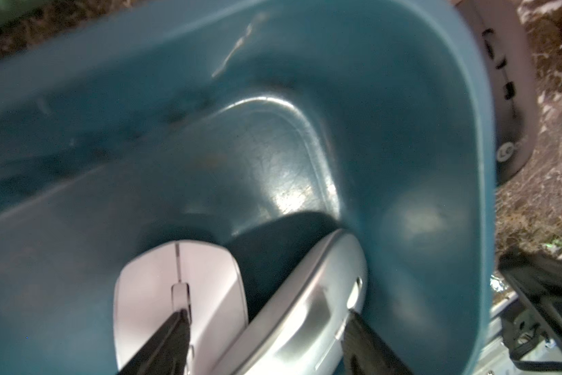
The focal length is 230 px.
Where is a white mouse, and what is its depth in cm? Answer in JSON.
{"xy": [187, 274], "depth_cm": 9.8}
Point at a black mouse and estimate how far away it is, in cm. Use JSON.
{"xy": [487, 12], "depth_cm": 11.4}
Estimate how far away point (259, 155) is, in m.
0.105
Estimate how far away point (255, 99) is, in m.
0.098
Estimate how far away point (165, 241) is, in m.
0.106
